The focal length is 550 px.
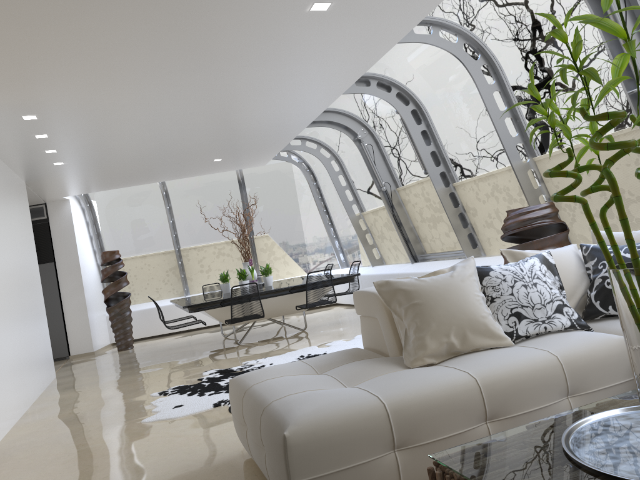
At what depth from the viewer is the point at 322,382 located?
2836 mm

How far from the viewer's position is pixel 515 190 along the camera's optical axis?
20.5 ft

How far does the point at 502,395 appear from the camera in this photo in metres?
2.48

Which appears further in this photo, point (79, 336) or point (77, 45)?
point (79, 336)

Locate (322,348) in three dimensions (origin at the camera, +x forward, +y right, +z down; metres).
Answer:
(6.60, 0.03, 1.29)

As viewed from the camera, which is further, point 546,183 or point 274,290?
point 274,290

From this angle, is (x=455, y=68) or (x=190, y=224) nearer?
(x=455, y=68)

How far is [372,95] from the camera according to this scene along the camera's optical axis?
301 inches

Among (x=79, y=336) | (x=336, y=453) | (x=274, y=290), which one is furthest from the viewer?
(x=79, y=336)

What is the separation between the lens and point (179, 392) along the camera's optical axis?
549 centimetres

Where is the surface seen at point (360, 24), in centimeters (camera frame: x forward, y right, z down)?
(448, 33, -175)

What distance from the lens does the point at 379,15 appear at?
14.3ft

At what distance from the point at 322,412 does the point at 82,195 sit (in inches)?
387

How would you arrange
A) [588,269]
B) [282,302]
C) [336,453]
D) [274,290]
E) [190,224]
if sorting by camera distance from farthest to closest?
[190,224] → [282,302] → [274,290] → [588,269] → [336,453]

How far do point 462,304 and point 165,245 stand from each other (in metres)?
9.52

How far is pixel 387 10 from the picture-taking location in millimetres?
4306

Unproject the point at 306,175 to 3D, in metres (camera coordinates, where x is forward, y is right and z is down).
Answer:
(11.33, -0.27, -1.32)

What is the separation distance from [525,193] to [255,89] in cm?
299

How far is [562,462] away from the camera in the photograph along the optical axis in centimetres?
158

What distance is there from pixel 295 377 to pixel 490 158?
4395mm

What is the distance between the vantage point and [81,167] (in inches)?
310

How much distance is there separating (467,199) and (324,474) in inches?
215

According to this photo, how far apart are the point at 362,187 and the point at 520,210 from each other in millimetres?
5069
